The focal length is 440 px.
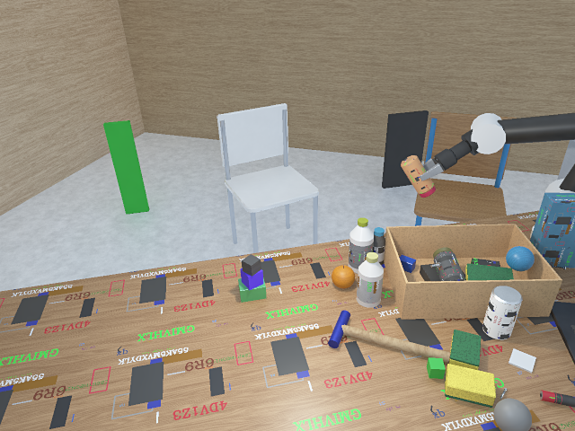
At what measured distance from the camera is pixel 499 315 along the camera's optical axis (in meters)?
1.031

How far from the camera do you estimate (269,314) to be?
45.95 inches

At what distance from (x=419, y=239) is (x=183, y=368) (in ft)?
2.487

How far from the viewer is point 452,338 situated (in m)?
1.054

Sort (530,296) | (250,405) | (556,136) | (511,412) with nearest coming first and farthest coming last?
(511,412) < (250,405) < (530,296) < (556,136)

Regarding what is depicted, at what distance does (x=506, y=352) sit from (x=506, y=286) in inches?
6.04

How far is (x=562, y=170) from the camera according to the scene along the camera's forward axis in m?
1.515

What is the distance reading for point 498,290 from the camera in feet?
3.419

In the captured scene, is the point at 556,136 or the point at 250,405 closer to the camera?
the point at 250,405

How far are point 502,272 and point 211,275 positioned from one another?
0.815m

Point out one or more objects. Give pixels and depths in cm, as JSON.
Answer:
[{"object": "bottle", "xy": [369, 281], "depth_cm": 113.4}, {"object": "tile", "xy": [522, 360], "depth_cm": 100.9}, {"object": "jar", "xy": [414, 175], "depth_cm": 143.0}, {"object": "ball", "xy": [519, 259], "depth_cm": 113.1}]

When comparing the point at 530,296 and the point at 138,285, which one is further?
the point at 138,285

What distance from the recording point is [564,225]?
4.037 ft

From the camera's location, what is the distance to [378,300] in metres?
1.177

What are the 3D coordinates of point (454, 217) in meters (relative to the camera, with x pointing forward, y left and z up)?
(2.167, -0.824, -0.011)

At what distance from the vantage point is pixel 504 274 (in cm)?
115.7

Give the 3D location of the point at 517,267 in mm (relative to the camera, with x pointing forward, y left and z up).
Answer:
(1140, -597, -134)

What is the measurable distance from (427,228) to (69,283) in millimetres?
1075
